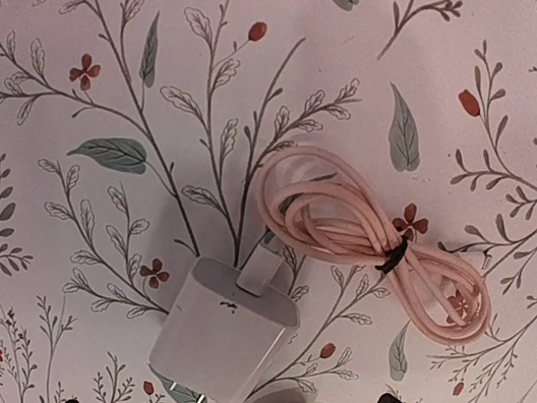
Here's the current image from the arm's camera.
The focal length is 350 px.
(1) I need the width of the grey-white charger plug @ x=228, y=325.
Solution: Roughly 3.9 cm
